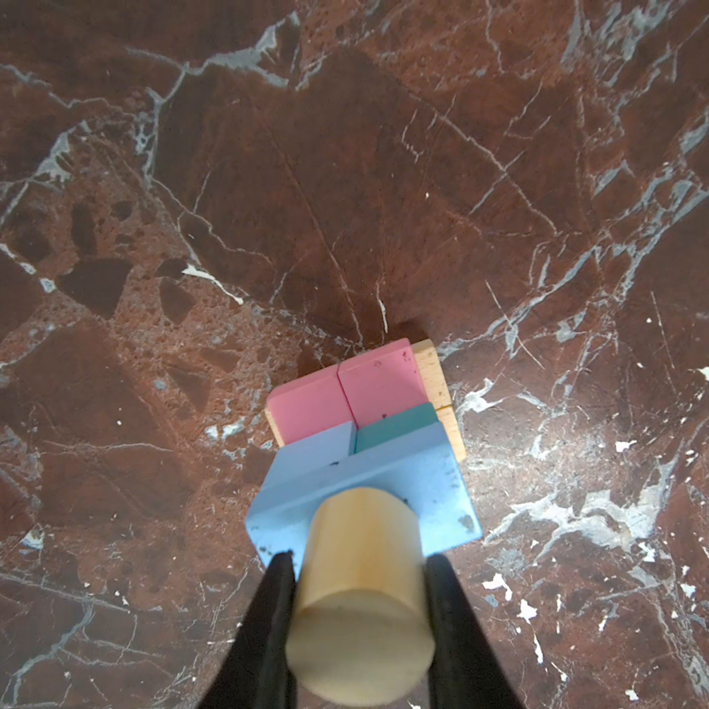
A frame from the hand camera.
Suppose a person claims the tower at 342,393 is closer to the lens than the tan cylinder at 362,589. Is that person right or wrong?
wrong
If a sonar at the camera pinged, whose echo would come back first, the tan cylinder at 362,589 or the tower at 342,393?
the tan cylinder
